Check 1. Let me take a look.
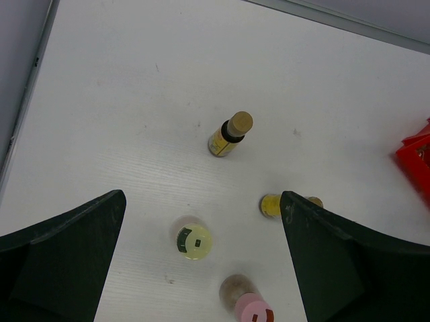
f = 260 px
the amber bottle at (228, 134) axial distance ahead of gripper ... 18.5 centimeters.
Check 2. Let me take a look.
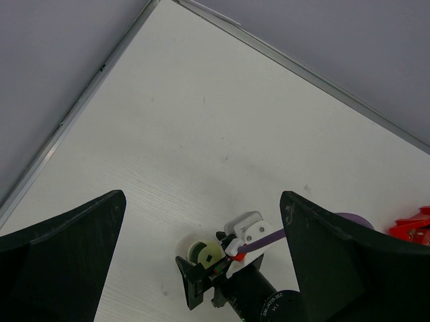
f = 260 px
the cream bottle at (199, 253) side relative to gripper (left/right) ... Left.
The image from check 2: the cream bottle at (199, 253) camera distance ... 37.8 centimeters.
